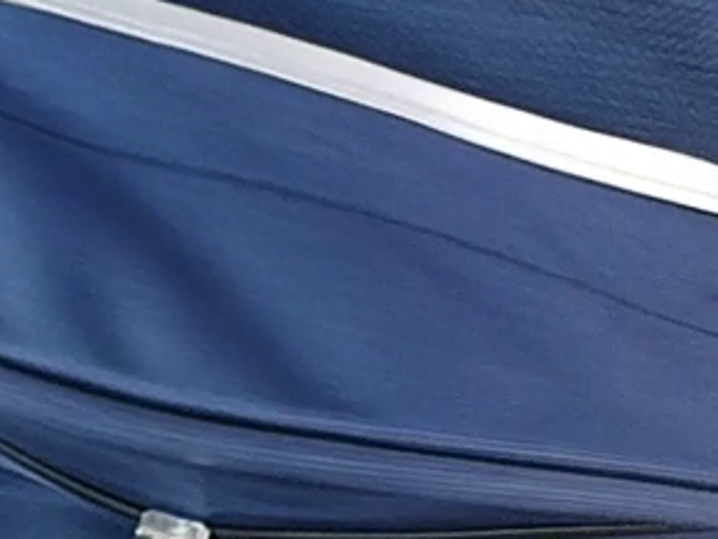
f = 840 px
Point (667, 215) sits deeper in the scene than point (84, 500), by twenty-one millimetres.
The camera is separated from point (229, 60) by one hundred seven millimetres.
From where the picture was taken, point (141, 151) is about one hundred two millimetres away.
